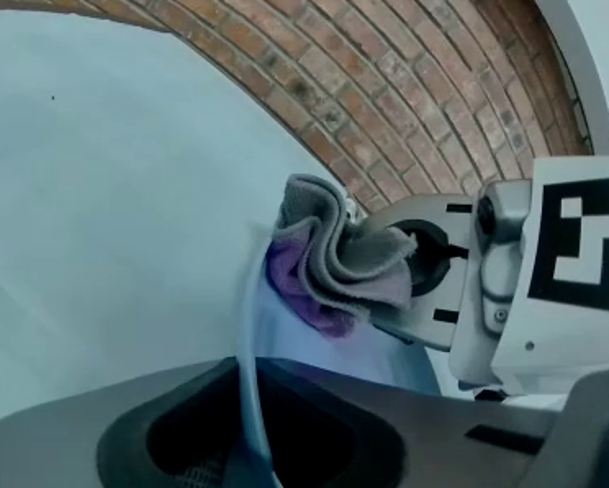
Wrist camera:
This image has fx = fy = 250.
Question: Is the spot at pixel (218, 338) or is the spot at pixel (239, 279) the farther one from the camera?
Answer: It would be the spot at pixel (239, 279).

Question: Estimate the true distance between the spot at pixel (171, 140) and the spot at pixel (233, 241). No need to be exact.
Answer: Estimated: 11 cm.

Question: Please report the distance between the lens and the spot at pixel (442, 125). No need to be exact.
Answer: That's 55 cm.

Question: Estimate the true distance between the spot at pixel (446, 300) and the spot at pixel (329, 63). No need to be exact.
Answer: That's roughly 54 cm.

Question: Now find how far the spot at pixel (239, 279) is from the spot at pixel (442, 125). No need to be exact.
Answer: Estimated: 63 cm.

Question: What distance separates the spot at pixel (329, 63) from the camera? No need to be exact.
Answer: It's roughly 47 cm from the lens.

